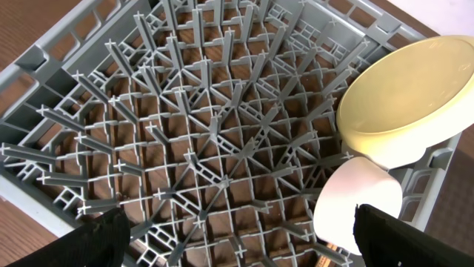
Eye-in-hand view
Is the plate at (407, 96) beyond where the jaws end up after a 14 inches advance along their pointing direction?
No.
If you want to line up with the plate at (407, 96), is it a left or a right move?
The answer is right.
